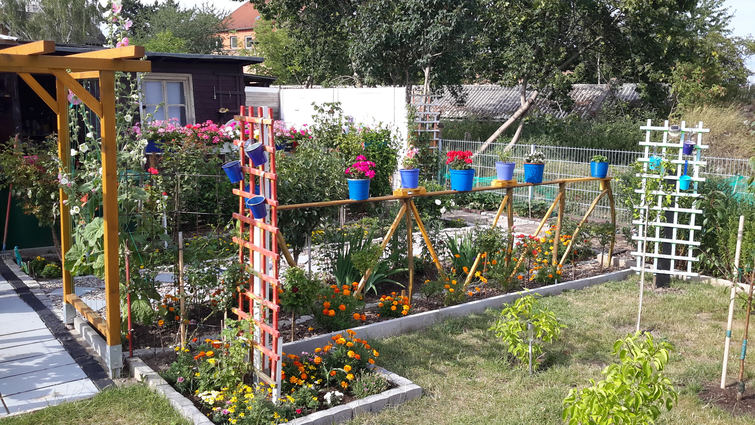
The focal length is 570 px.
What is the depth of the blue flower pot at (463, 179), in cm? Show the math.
Opposite edges: (449, 171), (475, 171)
True size ≈ 25.3 cm
Size in the image = 475 - 449 = 26 px
Distance from the camera = focal length * true size / size in the image = 570 * 25.3 / 26 = 554.7 cm
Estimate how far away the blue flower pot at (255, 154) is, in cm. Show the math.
Opposite edges: (252, 144), (261, 165)
True size ≈ 13.4 cm
Size in the image = sqrt((261 - 252)^2 + (165 - 144)^2) = 23 px
Distance from the camera = focal length * true size / size in the image = 570 * 13.4 / 23 = 332.1 cm
